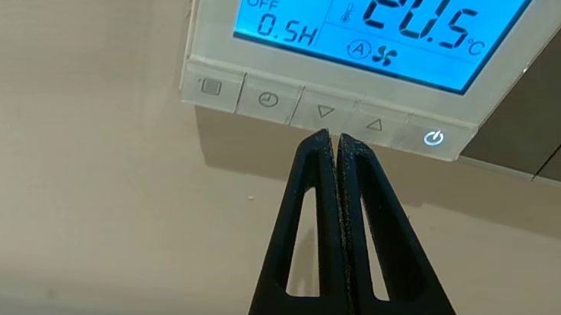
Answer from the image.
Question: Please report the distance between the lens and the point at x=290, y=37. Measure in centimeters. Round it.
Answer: 13 centimeters

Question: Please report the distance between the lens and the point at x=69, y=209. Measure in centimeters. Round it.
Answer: 21 centimeters

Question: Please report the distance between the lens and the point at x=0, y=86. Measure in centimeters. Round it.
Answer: 17 centimeters

